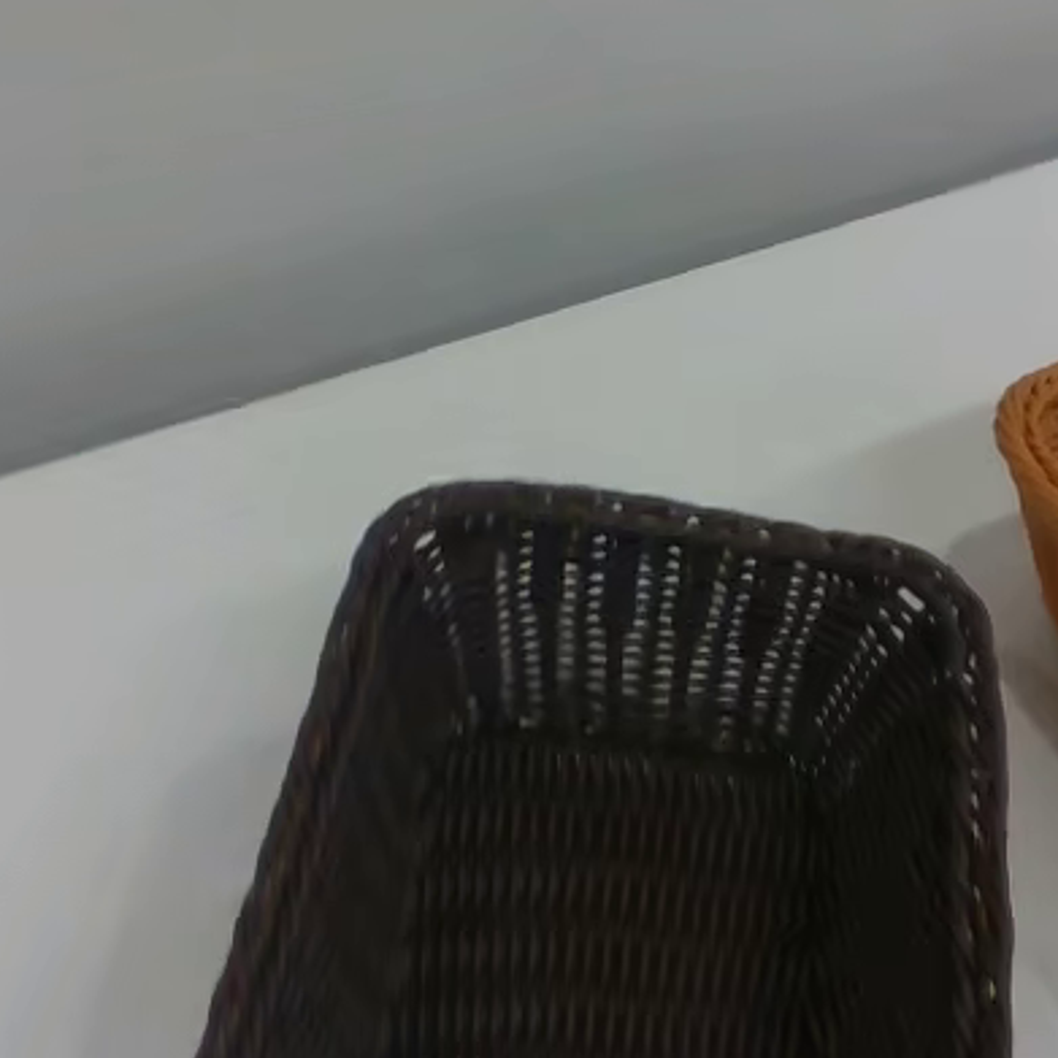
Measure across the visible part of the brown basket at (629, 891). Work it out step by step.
Real size ≈ 20.8 cm
Edge pixels: (269, 830), (1002, 830)
Size in pixels = 1002 - 269 = 733 px
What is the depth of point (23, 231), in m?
0.696
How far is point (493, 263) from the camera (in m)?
0.823
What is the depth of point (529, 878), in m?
0.560
